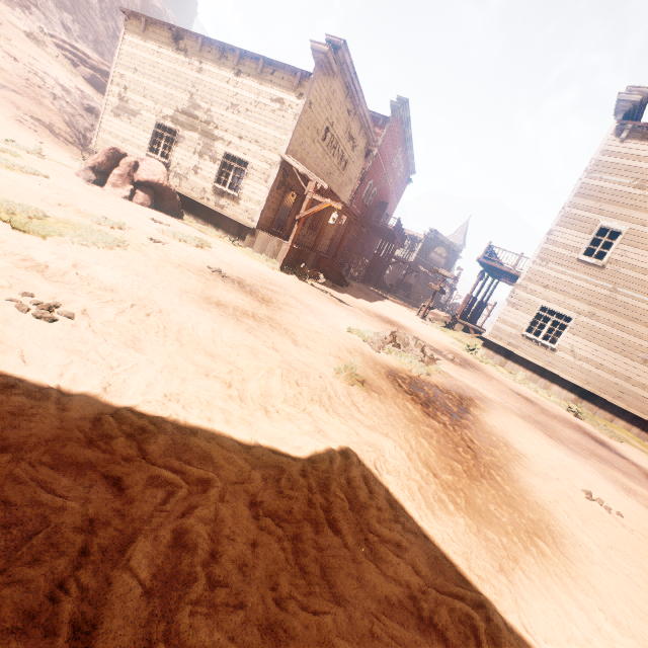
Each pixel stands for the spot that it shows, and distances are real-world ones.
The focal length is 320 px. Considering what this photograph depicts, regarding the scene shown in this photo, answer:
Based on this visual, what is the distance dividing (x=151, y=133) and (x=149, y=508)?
17949 millimetres

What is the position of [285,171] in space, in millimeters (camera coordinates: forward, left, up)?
(13867, 1668, 6522)

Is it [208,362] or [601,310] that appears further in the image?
[601,310]

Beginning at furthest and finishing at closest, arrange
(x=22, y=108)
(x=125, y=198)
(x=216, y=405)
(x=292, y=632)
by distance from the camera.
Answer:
(x=22, y=108) > (x=125, y=198) > (x=216, y=405) > (x=292, y=632)

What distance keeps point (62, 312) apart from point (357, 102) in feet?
58.2

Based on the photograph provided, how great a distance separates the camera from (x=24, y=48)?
24344 millimetres

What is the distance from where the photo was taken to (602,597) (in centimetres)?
274

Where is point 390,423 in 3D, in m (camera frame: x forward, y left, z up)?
(4.09, -0.84, -1.26)

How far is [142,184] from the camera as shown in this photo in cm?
1236

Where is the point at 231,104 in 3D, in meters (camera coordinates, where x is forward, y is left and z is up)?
(13.71, 3.92, 9.28)

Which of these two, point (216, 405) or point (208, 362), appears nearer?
point (216, 405)

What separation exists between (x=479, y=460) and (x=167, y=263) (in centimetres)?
645

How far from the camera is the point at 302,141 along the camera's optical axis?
1393 cm

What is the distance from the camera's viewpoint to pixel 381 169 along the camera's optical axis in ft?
85.6

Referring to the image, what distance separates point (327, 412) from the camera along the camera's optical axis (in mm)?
3629

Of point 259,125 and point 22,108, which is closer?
point 259,125

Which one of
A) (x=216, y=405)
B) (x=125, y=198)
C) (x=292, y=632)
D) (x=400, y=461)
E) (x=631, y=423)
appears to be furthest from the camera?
(x=631, y=423)

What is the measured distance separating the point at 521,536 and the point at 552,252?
49.3ft

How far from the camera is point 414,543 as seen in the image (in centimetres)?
238

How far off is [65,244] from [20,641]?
5.41m

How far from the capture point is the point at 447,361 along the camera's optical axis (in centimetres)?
1034

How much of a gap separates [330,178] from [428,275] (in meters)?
26.8

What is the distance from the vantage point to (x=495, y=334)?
15531mm
